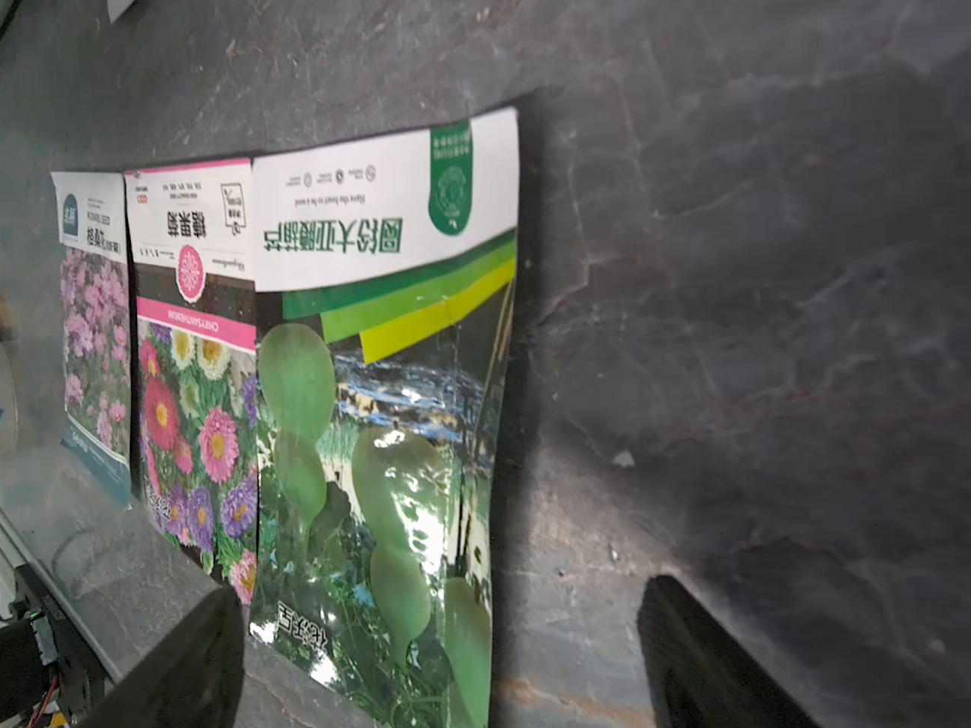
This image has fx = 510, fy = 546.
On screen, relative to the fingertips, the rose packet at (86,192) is higher.
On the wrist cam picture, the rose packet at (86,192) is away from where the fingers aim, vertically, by 28mm up.
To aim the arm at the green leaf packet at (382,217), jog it 18mm to the left and 51mm up.
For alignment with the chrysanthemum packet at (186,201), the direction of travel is left.
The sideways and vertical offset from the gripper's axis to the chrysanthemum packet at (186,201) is 112mm to the left and 39mm up.
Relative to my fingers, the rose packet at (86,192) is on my left.
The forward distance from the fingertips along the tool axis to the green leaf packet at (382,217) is 86mm.
